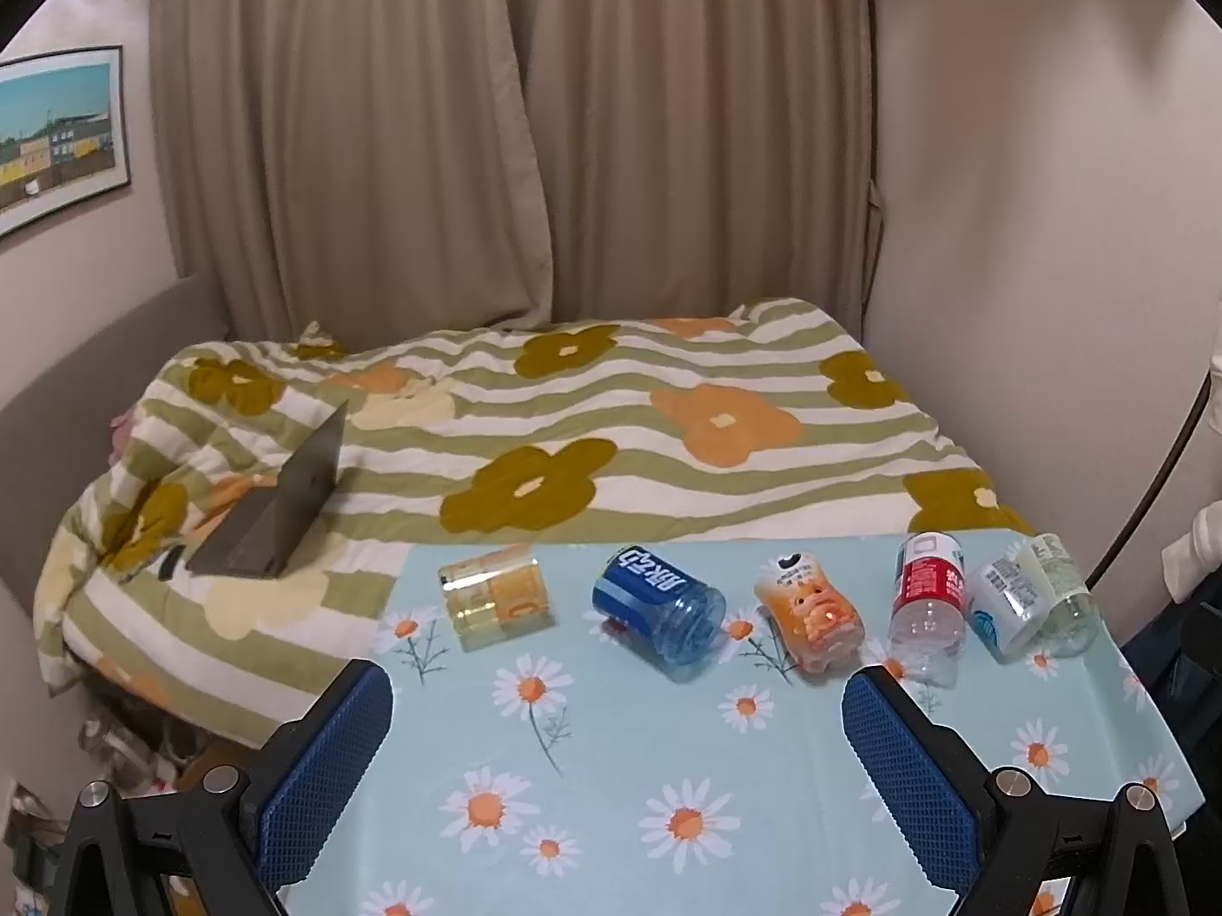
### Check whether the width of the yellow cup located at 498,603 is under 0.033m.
nope

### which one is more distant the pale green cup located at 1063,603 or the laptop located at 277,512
the laptop

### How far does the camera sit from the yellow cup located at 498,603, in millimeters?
408mm

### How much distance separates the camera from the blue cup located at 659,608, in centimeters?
37.9cm

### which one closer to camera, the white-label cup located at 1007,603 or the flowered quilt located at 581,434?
the white-label cup

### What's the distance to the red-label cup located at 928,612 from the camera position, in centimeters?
36.1cm

